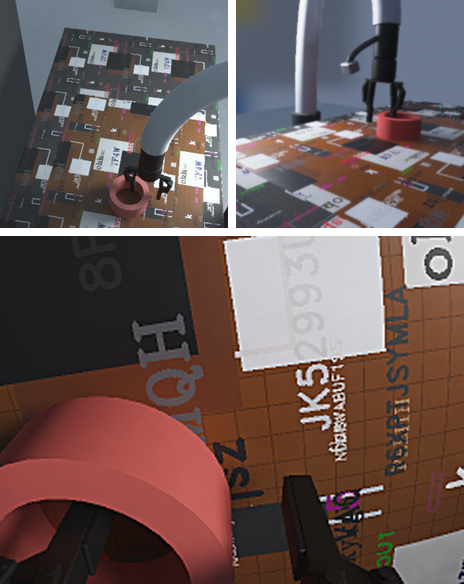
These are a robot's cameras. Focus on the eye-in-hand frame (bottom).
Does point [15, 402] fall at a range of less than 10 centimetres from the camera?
nope
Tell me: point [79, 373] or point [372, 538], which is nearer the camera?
point [79, 373]
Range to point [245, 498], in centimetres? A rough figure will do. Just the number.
18
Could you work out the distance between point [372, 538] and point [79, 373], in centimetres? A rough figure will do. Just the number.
16
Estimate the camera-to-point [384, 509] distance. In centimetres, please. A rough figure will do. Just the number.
19
